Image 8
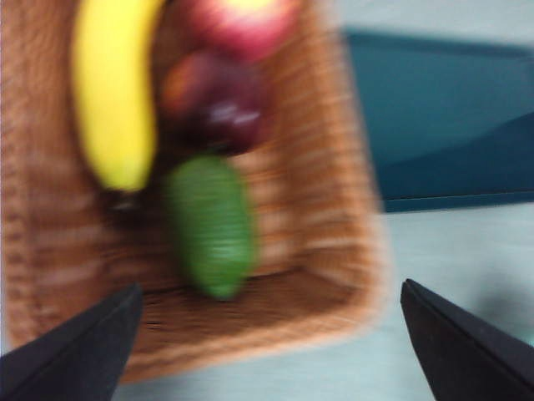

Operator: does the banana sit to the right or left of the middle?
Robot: left
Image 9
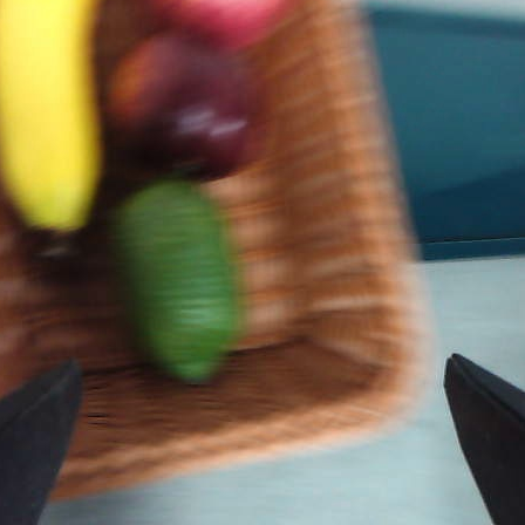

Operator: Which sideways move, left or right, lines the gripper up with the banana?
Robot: left
